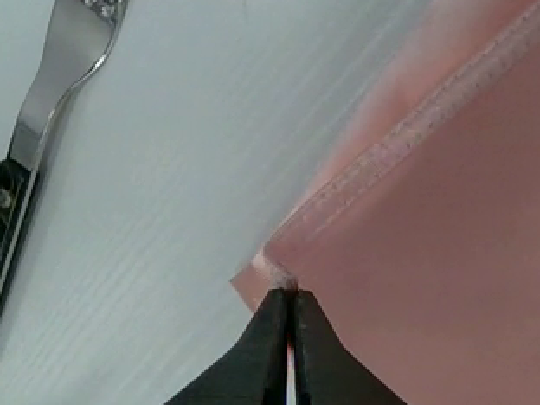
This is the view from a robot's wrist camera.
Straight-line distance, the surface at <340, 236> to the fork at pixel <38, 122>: 10.8 centimetres.
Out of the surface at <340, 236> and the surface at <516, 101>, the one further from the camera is the surface at <340, 236>.
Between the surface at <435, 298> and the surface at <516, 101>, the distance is 5.3 centimetres.
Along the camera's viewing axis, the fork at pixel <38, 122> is 22.1 centimetres out.
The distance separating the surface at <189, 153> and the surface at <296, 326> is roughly 9.7 centimetres.
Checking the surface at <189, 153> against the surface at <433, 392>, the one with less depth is the surface at <433, 392>.
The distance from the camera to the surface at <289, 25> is 18.2 centimetres.
